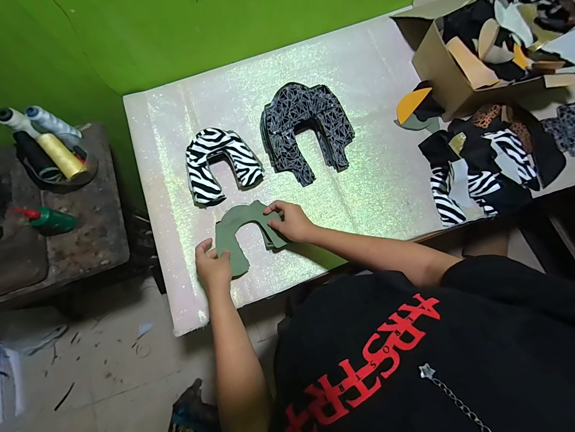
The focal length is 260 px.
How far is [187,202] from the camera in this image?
1.991 ft

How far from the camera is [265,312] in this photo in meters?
1.316

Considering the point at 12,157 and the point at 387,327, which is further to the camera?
the point at 12,157

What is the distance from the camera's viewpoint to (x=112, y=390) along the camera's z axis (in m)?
1.186

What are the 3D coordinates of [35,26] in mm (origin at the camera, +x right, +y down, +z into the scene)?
(-469, -353, 477)

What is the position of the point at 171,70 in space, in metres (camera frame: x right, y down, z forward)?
(-0.297, -0.372, 0.657)

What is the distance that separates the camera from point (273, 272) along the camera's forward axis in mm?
563

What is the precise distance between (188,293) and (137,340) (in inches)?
37.37

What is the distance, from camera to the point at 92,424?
1154 millimetres

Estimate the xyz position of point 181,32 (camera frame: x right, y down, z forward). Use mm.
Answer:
(-238, -413, 577)

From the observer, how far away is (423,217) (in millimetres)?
581

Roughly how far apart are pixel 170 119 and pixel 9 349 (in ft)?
4.973

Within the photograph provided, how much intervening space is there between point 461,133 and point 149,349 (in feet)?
4.915

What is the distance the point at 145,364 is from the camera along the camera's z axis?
1213 mm

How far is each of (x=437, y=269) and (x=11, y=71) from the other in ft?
2.882

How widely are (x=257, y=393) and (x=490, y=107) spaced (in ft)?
2.379

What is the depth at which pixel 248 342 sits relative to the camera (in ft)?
1.306

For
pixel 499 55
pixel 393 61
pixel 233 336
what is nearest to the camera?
pixel 233 336

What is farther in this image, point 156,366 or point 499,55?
point 156,366

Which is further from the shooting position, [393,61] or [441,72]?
[393,61]

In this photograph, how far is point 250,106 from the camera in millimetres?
662

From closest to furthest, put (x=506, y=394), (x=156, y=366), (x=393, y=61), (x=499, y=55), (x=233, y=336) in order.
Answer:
1. (x=506, y=394)
2. (x=233, y=336)
3. (x=499, y=55)
4. (x=393, y=61)
5. (x=156, y=366)

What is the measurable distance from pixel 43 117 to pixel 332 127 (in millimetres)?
640
